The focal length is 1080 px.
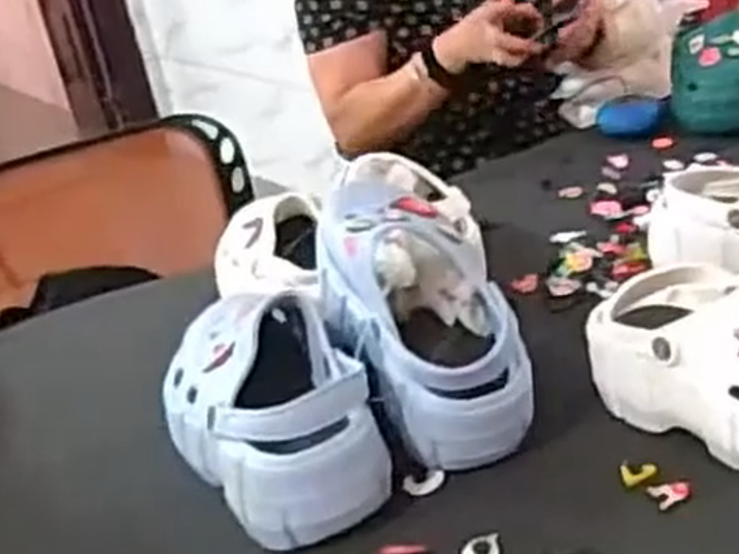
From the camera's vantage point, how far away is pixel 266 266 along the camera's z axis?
3.095 ft

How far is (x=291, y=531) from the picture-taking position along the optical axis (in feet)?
2.241

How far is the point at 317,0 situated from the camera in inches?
61.62

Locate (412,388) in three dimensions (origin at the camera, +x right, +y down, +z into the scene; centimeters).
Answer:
(2.9, 7.2, 72.1)

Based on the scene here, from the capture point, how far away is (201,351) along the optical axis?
81.7cm

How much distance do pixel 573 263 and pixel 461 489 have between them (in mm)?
251

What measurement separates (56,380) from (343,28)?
603 millimetres

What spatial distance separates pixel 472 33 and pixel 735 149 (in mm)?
380

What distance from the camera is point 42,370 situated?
4.405 feet

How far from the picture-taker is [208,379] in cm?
78.6

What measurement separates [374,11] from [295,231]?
2.218ft

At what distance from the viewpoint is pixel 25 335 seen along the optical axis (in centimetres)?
134.4

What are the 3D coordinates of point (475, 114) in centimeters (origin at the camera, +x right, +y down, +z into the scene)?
(16.4, -25.4, 167.4)

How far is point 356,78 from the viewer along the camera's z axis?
5.214 ft

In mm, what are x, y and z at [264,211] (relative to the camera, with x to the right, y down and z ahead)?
(-89, -59, 1001)

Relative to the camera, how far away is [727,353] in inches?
25.50
